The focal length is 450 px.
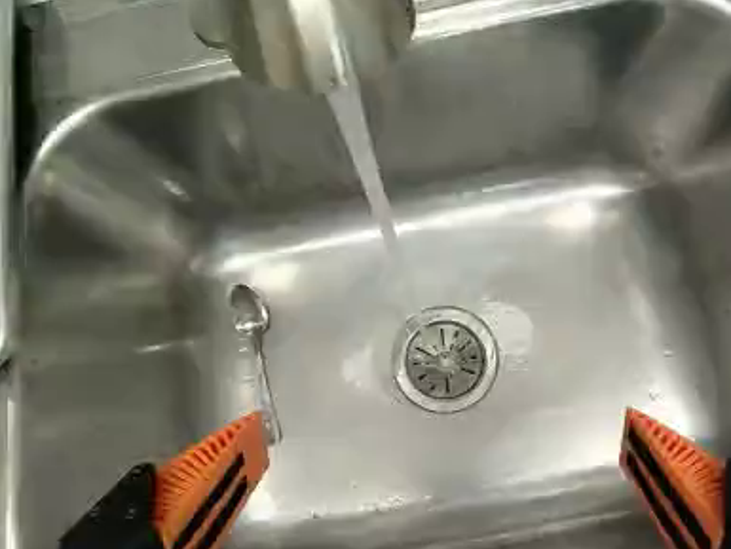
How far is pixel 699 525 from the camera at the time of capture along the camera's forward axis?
0.106 m

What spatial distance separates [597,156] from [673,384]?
24.6cm

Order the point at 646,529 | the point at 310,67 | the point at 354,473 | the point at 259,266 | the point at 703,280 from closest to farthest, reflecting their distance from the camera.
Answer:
the point at 310,67, the point at 646,529, the point at 703,280, the point at 354,473, the point at 259,266

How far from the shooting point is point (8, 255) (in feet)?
1.049

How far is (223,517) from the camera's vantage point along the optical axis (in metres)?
0.154

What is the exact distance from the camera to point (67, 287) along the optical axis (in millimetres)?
357

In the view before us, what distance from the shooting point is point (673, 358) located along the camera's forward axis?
0.408m

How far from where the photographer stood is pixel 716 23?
306 millimetres

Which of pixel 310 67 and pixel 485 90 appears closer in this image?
pixel 310 67

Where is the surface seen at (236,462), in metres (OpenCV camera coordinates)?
(-0.045, 0.067, 0.163)

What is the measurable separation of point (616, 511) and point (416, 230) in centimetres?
34.8

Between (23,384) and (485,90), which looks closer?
(23,384)

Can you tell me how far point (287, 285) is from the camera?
0.519m

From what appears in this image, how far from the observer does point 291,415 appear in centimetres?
49.0

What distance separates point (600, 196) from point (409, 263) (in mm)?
221

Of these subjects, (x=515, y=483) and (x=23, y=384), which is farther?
(x=515, y=483)

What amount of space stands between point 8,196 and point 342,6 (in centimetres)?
31.0

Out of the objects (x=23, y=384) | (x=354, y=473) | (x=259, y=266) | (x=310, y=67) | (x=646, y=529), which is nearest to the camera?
(x=310, y=67)

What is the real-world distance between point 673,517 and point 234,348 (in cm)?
44.9

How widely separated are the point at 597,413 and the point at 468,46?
35.7cm

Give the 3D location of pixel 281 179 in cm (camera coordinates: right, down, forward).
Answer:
(-7.5, -8.6, 45.3)

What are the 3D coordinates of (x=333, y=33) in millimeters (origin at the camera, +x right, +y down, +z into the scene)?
(-7, -58, 118)

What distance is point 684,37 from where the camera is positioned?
1.067 feet
